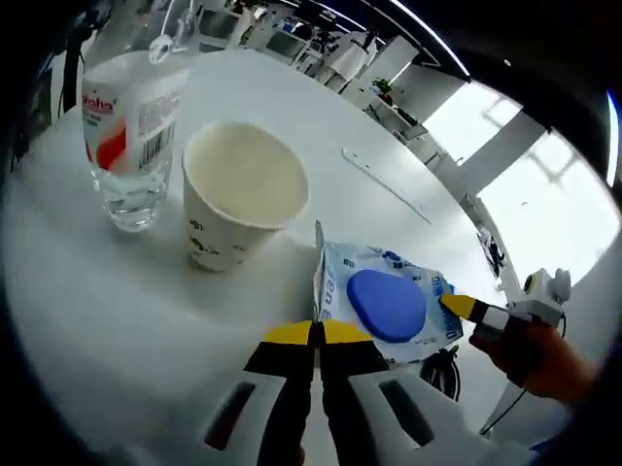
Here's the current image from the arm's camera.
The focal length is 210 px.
<question>How far away from the viewer does the spot at <464, 190> sit, in inches? Leave out the unit.</question>
<answer>58.4</answer>
<question>Is the spot at <399, 140> set back farther from the camera than the wipes pack at <389, 303>? (Y/N)</question>
<answer>Y</answer>
<question>Compute the depth of the cup at <238, 194> in camera coordinates. (Unit: inches) Leave out the unit.</question>
<answer>5.3</answer>
